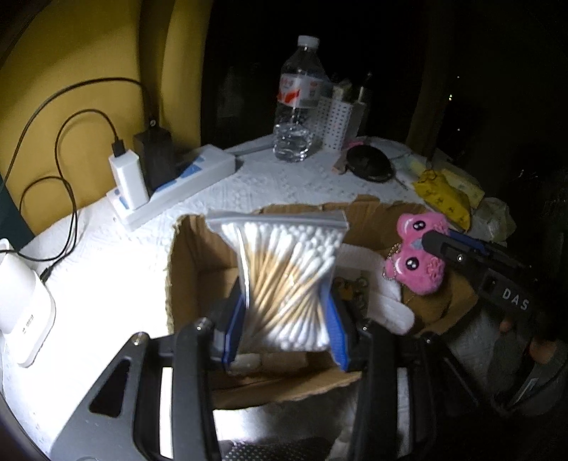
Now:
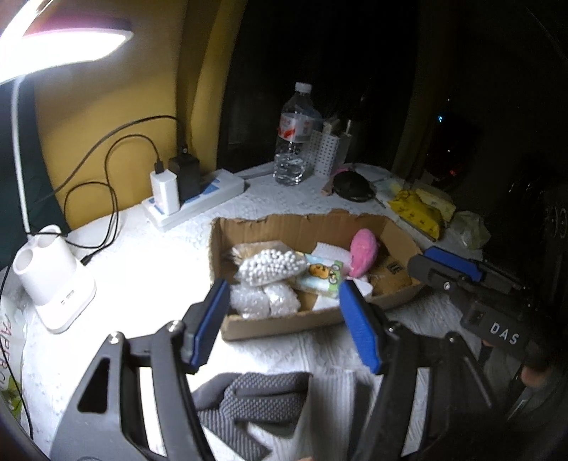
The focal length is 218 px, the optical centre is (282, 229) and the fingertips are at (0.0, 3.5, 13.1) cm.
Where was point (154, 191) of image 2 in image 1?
[116, 180]
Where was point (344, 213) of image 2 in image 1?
[374, 201]
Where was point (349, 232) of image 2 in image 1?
[378, 227]
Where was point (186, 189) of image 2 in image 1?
[156, 173]
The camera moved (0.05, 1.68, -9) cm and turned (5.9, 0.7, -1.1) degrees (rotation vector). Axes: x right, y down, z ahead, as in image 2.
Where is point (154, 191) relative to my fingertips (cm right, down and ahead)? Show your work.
Match in image 1: (116, 180)
Lens distortion: too large to triangulate
Depth: about 28.5 cm
Right of the camera: about -19.4 cm
Down from the camera: about -5.7 cm
Offset = (right, down, depth) - fingertips = (-19.4, -5.7, 28.5) - (0.0, 3.5, 13.1) = (-19.4, -9.2, 15.4) cm
Between the fingers? no
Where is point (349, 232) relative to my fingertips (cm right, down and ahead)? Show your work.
Match in image 1: (378, 227)
Lens distortion: too large to triangulate
Depth: about 30.7 cm
Right of the camera: about 9.7 cm
Down from the camera: about 0.5 cm
Offset = (right, down, depth) - fingertips = (9.7, 0.5, 30.7) - (0.0, 3.5, 13.1) = (9.7, -3.0, 17.6) cm
Between the fingers? no
